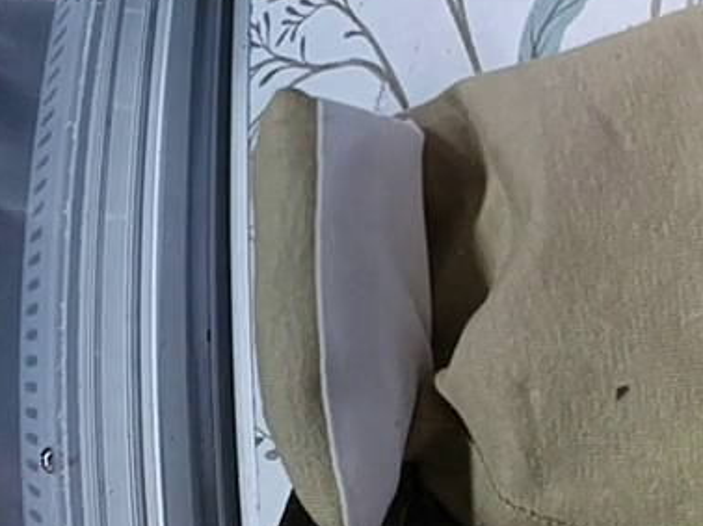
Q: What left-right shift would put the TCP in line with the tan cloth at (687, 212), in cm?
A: 3.8 to the right
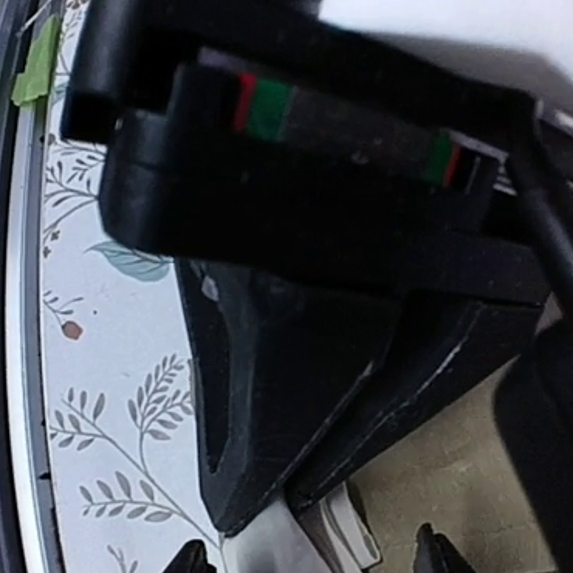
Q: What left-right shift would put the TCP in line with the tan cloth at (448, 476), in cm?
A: 3.4 to the right
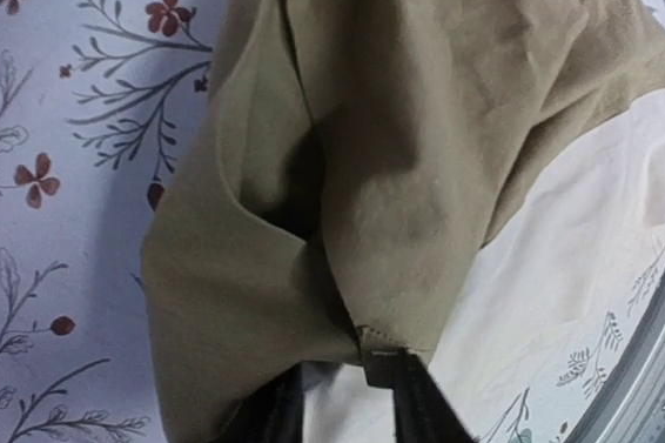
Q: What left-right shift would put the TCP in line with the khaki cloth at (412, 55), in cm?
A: 1.6 to the right
